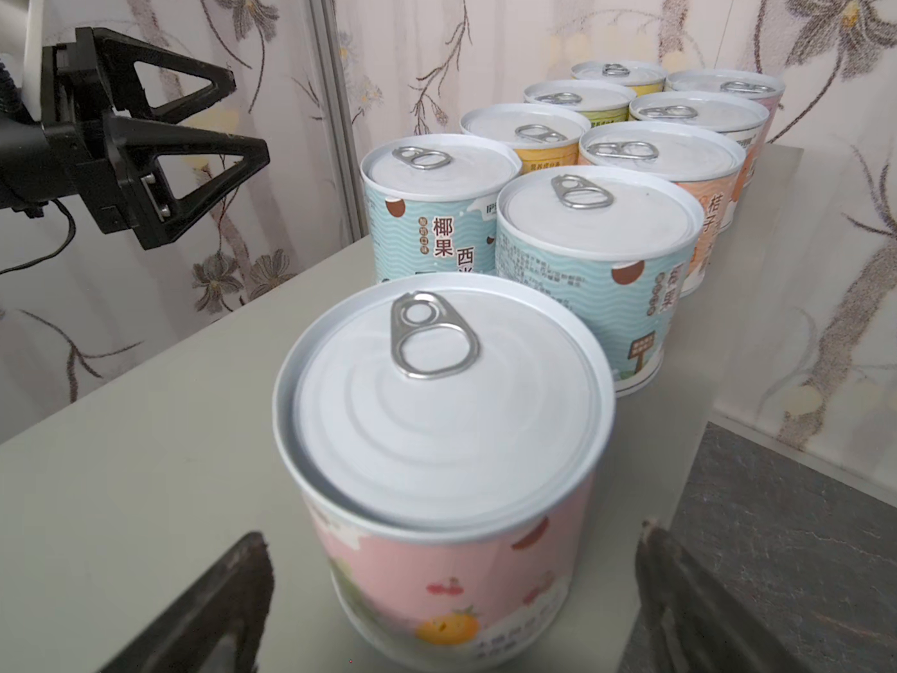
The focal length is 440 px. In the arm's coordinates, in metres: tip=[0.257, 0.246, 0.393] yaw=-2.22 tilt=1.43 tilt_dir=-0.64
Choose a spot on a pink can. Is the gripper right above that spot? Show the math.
Pink can: at (443, 418)
Where the gripper would land: (447, 557)
Error right in the image ~ 0.001 m
Error up in the image ~ 0.014 m
Image right, in the arm's axes = (cos(yaw), sin(yaw)) = (cos(-2.22), sin(-2.22)) = (-0.605, -0.797)
Image up, in the arm's axes = (-sin(yaw), cos(yaw)) = (0.797, -0.605)
Move = error right * image right + error up * image up = 0.001 * (-0.605, -0.797) + 0.014 * (0.797, -0.605) = (0.011, -0.009) m
Target = tip + move = (0.257, 0.246) + (0.011, -0.009) = (0.268, 0.237) m
Length of the move = sqrt(0.011**2 + (-0.009)**2) = 0.014 m
Lined up (within 0.02 m)? 0.014 < 0.02, so yes
